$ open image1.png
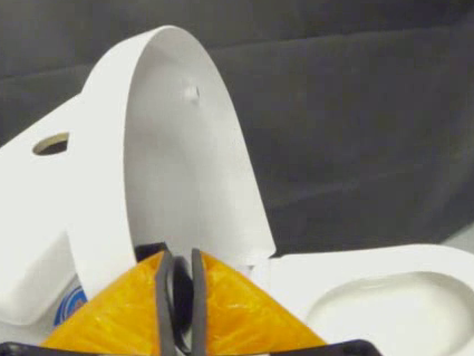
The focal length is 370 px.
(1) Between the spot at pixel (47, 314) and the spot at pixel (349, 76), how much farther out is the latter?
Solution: 511 mm
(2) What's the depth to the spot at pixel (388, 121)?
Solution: 753 mm
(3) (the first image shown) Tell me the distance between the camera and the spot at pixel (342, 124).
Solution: 720 mm
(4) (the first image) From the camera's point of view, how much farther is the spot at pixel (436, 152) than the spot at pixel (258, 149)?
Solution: 154 mm
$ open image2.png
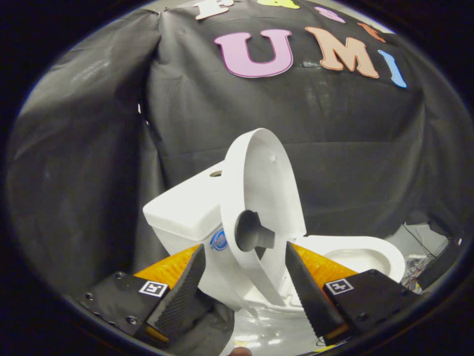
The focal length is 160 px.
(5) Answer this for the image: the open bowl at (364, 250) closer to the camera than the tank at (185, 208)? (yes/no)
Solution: No
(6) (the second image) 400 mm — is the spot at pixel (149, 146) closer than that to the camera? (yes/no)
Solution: No
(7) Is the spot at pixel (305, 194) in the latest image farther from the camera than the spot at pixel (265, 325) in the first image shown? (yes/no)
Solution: Yes
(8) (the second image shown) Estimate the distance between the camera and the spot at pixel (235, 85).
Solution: 526 mm
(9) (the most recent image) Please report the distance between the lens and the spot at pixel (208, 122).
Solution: 575 mm
